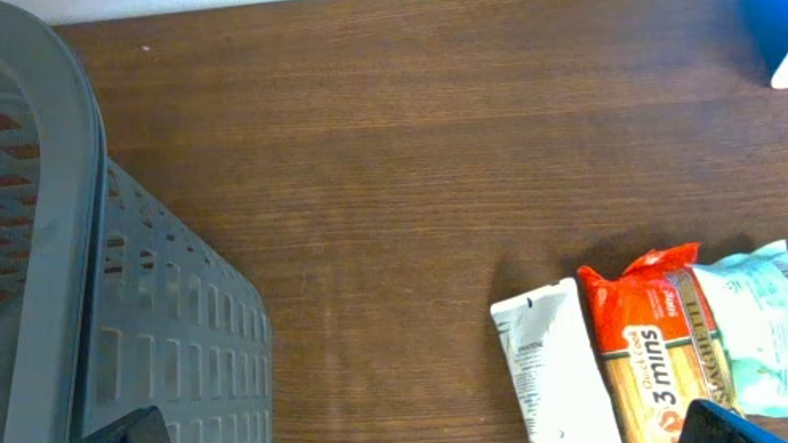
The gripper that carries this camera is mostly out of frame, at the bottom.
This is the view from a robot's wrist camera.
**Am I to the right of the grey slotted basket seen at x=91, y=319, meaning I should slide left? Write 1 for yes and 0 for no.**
1

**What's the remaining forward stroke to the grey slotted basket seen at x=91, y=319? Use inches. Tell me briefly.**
Around 2.1 in to go.

